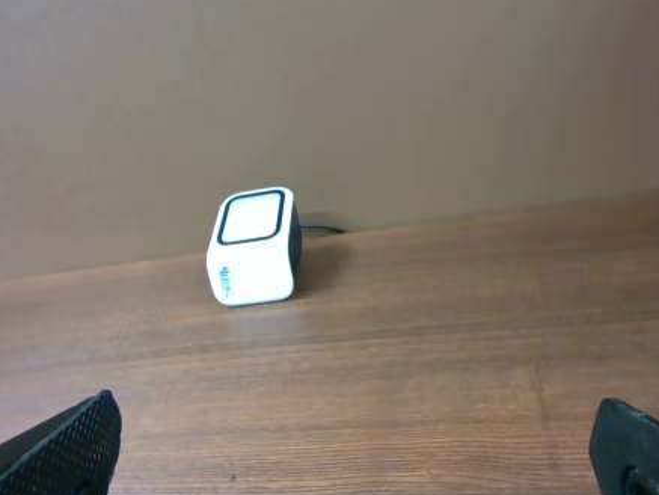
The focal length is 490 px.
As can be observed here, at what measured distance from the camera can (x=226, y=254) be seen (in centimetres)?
51.4

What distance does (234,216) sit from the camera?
0.557 m

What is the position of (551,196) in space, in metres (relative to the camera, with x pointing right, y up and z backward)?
(0.276, 0.063, -0.592)

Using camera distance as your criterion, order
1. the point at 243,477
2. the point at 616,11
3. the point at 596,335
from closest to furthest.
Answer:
1. the point at 243,477
2. the point at 596,335
3. the point at 616,11

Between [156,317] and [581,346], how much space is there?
1.402 ft

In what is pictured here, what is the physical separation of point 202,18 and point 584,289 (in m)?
0.489

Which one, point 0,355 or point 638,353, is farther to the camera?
point 0,355

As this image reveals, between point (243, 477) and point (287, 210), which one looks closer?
point (243, 477)

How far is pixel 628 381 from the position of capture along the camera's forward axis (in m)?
0.324

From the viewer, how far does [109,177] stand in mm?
660

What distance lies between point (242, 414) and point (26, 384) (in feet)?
0.816

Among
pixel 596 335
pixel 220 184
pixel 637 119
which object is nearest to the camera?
pixel 596 335

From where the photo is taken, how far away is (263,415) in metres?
0.375

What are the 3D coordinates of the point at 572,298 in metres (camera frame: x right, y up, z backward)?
(0.215, -0.045, -0.421)

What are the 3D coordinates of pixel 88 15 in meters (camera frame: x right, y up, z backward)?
(-0.275, 0.265, -0.567)

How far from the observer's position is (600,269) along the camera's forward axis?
1.473 feet

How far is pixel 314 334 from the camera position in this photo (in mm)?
456

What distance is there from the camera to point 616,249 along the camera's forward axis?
47.5 centimetres

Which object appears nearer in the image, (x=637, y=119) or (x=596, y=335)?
(x=596, y=335)

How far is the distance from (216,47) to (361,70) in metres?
0.168

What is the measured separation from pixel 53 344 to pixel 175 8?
1.293 feet

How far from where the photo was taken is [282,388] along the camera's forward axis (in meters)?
0.397

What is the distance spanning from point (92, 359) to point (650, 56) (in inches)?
26.18
